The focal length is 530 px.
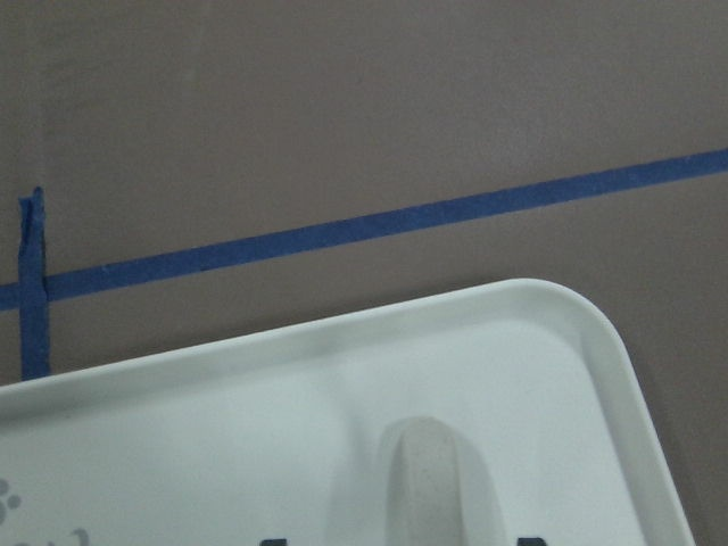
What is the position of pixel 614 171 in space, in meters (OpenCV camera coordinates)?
(0.098, -0.041, 0.208)

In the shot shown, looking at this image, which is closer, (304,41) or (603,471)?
(603,471)

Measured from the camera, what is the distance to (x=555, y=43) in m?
0.223

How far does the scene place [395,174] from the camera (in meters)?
0.203

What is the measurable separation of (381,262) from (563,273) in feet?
0.222

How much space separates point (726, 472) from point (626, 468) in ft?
0.120

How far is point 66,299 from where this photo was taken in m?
0.189

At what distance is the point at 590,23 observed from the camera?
22.6 centimetres

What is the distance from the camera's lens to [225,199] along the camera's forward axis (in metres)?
0.199

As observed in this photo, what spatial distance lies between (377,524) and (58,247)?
5.87 inches

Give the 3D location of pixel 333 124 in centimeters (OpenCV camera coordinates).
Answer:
(-1.2, -6.0, 20.8)

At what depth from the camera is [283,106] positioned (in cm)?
20.9

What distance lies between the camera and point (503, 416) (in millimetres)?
184

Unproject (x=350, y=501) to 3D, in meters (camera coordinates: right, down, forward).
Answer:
(-0.005, 0.075, 0.176)

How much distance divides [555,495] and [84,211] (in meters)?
0.196

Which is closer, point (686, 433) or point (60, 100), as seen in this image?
point (686, 433)

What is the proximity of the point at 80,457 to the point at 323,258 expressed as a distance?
0.105m

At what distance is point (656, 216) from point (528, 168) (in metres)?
0.052

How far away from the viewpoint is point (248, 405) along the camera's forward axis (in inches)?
7.12

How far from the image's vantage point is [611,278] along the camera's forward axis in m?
0.197
